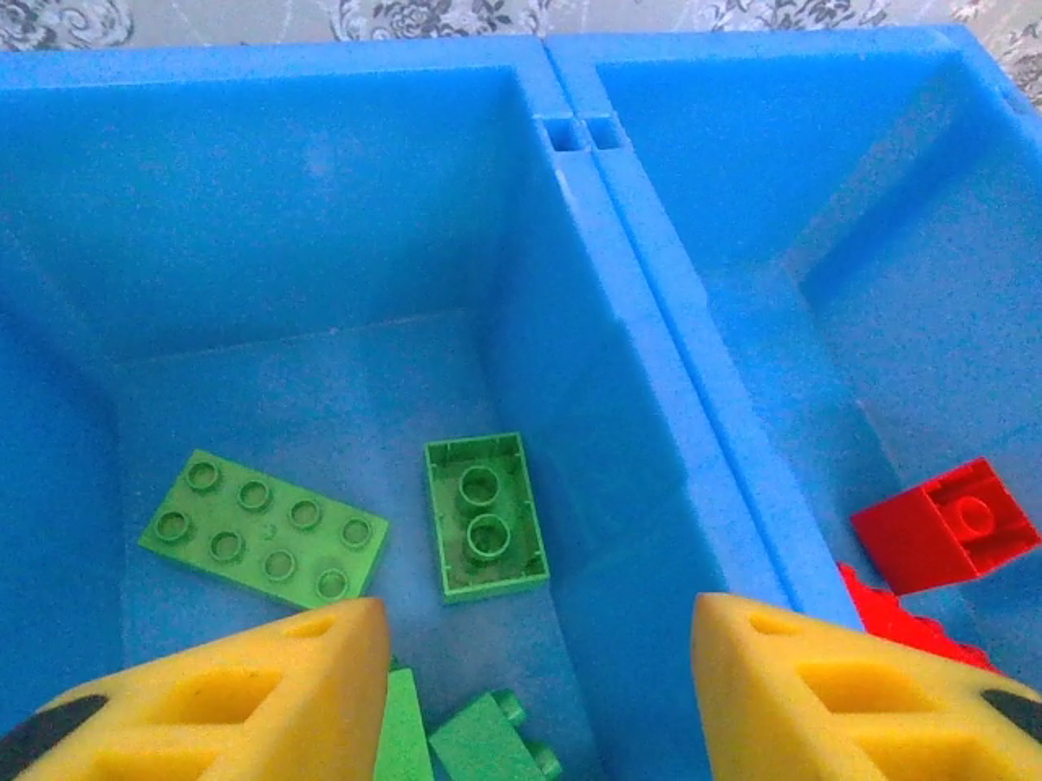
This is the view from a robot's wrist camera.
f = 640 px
Operator: Grasp planning: width of the green lego at column 233, row 521?
Robot: 3.0 cm
Operator: Compute the depth of the green lego at column 233, row 521 in camera coordinates.
Robot: 18.5 cm
Operator: I want to know how far the green brick at column 479, row 747 is from the camera.
Robot: 16.0 cm
Operator: What's your best estimate of how long the green lego at column 233, row 521 is?
Robot: 6.4 cm
